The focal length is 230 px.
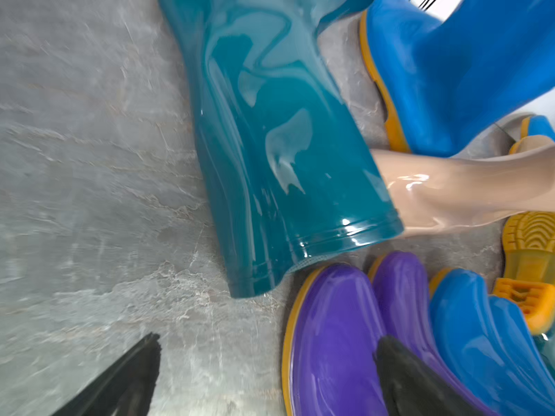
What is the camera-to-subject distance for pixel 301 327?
18.4 cm

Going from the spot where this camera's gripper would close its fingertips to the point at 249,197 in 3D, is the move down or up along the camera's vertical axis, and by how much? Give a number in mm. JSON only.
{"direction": "up", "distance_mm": 58}

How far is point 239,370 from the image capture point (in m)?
0.182

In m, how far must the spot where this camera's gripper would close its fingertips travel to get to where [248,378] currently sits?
0.119

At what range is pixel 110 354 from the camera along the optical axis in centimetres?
14.7

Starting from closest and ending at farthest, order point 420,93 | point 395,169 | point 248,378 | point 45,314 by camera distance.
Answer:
point 45,314
point 248,378
point 395,169
point 420,93

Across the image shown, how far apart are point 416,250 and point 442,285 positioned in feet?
0.154

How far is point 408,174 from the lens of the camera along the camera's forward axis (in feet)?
0.780

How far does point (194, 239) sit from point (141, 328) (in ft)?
0.221

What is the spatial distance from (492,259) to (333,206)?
397 millimetres

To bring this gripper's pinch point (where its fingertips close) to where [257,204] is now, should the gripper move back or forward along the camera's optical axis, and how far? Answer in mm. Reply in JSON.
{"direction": "forward", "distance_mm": 60}

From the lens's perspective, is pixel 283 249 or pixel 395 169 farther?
pixel 395 169

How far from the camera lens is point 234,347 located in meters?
0.183

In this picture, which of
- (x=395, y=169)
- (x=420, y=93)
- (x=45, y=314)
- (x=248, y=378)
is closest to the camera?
(x=45, y=314)

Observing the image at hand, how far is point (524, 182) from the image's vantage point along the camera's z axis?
183mm

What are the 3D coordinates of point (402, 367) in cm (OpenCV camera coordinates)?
(4.1, 4.9, 7.7)

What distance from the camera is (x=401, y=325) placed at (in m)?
0.208

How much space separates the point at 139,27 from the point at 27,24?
73 millimetres

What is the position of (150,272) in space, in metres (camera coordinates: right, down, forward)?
(-0.093, 0.044, 0.166)

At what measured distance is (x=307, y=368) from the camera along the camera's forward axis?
0.174 meters

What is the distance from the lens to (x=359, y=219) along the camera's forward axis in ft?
0.564

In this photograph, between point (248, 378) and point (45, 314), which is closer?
point (45, 314)

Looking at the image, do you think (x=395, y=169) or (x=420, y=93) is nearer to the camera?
(x=395, y=169)

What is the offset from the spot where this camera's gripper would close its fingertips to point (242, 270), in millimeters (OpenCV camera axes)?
(-20, -13, 56)

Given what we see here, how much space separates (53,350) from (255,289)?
4.98 inches

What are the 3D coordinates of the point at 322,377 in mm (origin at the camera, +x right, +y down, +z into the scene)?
(32, 117, 171)

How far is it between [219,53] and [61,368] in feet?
0.711
